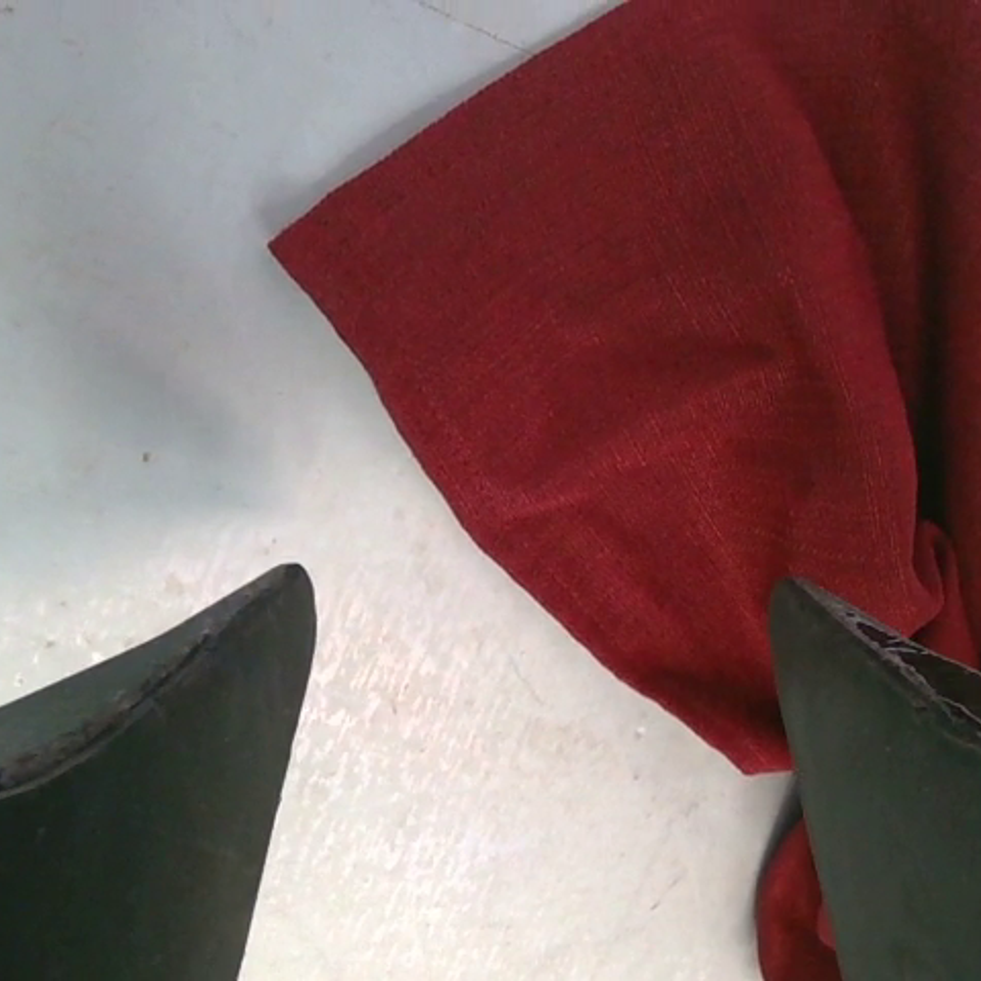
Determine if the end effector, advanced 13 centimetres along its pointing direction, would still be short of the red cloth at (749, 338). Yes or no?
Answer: No.
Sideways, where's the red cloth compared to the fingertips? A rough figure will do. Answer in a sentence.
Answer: Centering the tool tip on the red cloth calls for a sideways translation of 4 centimetres right.
